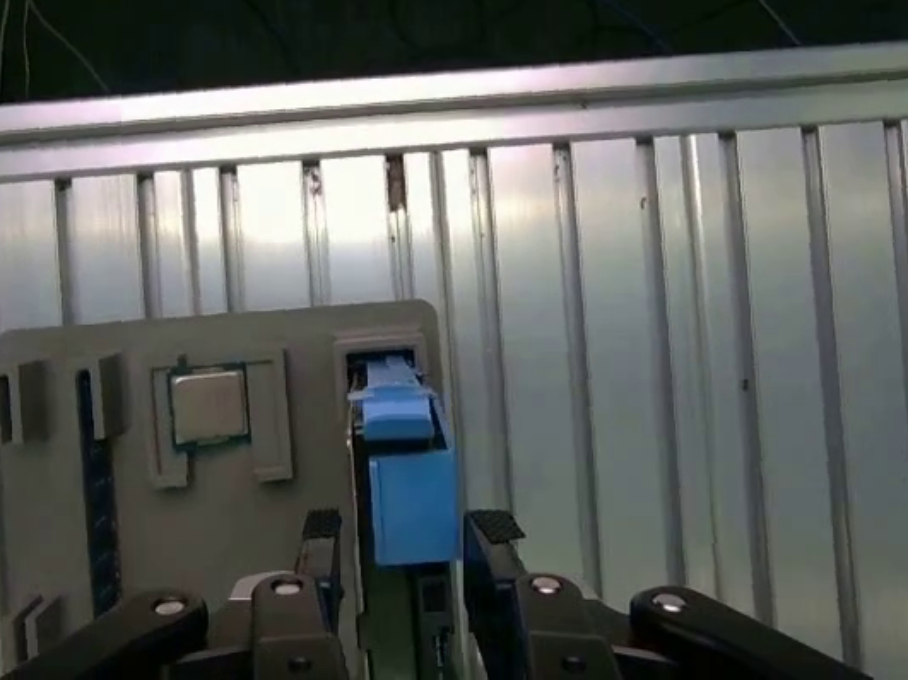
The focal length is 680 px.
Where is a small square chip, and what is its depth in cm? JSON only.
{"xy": [211, 407], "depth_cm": 30.5}
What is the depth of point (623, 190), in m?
0.324
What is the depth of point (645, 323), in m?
0.323
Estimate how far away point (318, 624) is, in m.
0.100
